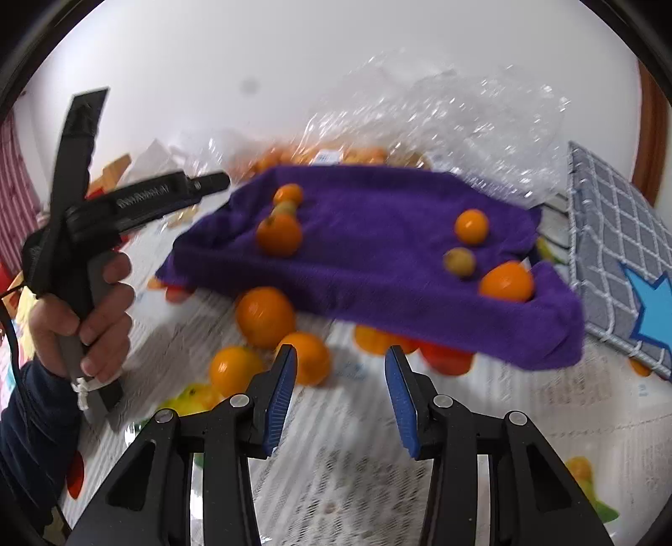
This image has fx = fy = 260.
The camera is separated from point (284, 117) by 45.1 centimetres.
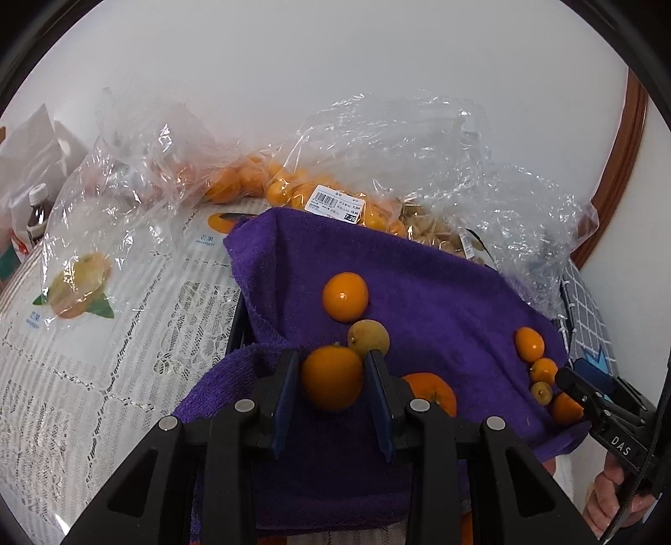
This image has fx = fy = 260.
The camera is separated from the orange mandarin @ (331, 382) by 11.0 centimetres.
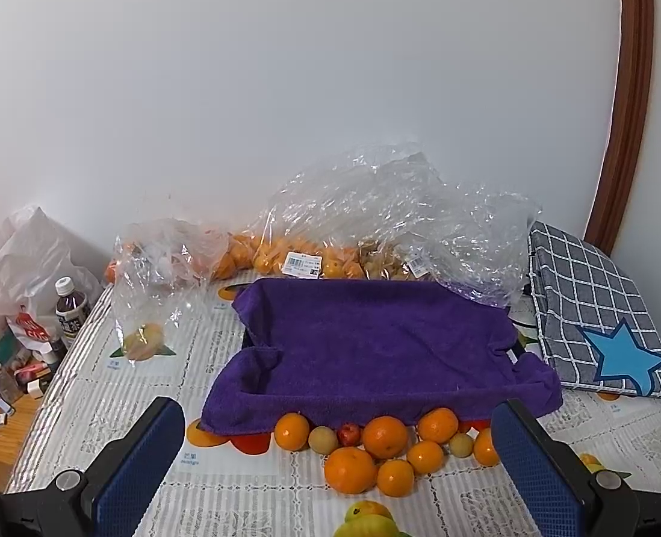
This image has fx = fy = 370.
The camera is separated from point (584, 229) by 70.3 centimetres.
